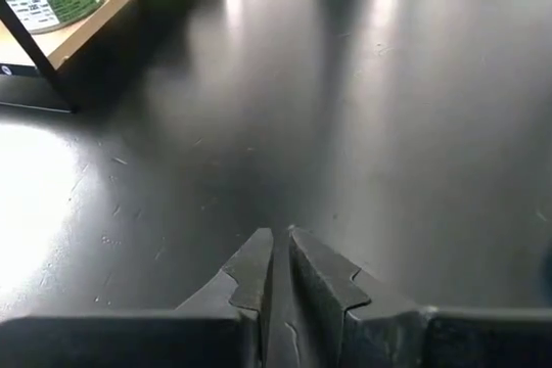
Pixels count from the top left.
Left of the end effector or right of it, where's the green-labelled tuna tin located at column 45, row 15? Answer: left
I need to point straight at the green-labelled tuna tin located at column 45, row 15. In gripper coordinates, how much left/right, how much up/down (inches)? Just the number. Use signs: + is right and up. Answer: -6.8, 3.7
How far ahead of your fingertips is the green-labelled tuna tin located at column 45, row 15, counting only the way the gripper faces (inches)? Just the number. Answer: 7.4
